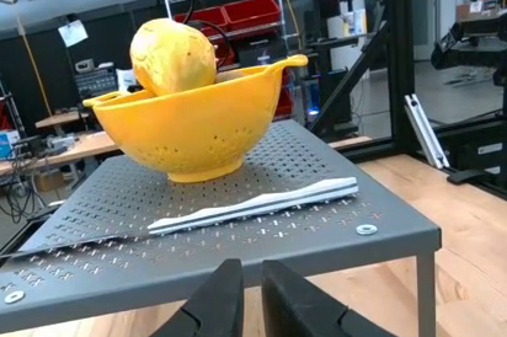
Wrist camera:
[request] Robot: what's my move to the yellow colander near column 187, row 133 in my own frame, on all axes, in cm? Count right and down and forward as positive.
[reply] (-3.0, -1.4, 16.7)
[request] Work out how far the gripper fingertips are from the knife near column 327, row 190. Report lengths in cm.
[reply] 13.1
